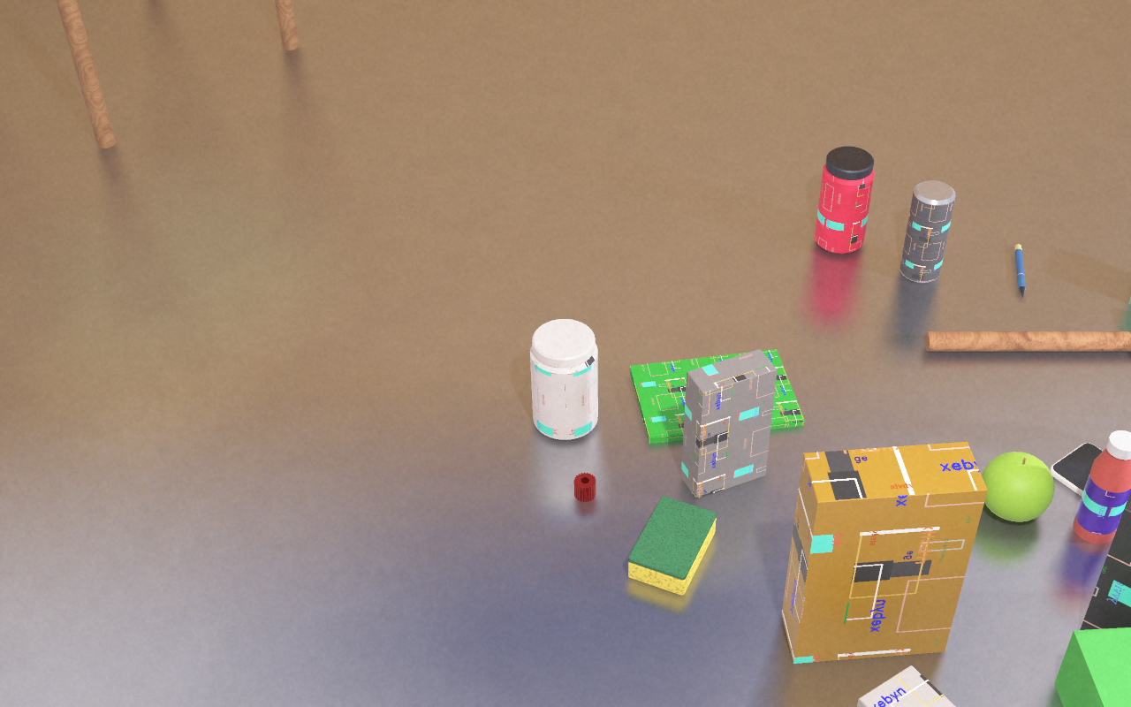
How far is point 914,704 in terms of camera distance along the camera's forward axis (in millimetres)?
1280

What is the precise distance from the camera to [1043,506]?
1502 mm

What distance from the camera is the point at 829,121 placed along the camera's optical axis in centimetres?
215.6

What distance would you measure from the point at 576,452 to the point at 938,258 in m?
0.569

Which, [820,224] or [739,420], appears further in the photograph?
[820,224]

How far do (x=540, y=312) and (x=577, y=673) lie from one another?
1.866 feet

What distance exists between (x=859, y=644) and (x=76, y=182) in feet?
4.399

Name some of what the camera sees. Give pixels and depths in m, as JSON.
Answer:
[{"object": "sponge", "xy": [671, 545], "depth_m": 1.481}, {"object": "box", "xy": [880, 550], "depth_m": 1.295}]

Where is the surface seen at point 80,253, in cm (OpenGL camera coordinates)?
(-67.5, 14.0, -193.9)

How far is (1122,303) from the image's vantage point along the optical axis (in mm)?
1816

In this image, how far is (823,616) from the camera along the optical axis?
1355 millimetres

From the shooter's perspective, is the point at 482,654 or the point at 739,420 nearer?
the point at 482,654

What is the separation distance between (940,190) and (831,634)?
67.0cm

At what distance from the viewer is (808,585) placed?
4.334ft

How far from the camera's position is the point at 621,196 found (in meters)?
2.016

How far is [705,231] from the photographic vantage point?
76.72 inches

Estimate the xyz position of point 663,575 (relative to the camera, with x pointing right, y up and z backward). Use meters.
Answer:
(0.102, -0.233, -1.461)

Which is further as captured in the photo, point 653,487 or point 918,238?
point 918,238
